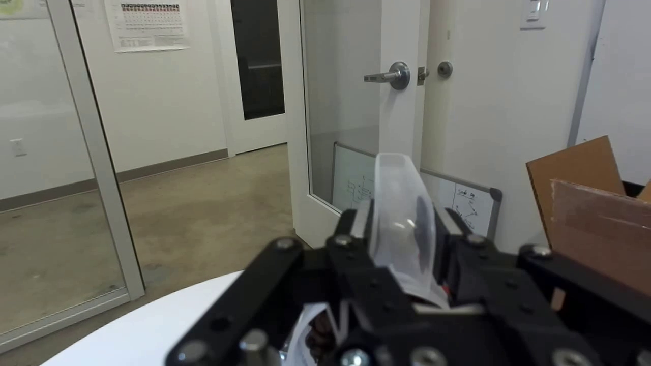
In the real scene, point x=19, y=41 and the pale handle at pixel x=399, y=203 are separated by 1.37 meters, point to point.
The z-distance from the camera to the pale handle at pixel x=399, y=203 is 0.17 meters.
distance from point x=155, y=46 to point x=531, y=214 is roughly 2.50 meters
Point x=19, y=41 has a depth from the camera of 1.08 meters.
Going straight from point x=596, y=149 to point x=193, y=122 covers 2.79 meters.
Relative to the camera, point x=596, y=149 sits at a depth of 0.44 meters.
